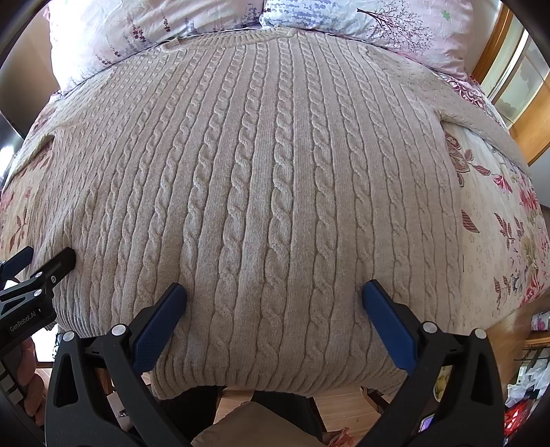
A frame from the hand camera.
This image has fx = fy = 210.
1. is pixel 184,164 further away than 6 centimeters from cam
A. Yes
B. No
A
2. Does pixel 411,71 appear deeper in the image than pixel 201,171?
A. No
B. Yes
B
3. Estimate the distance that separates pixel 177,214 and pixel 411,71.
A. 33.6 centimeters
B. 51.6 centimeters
A
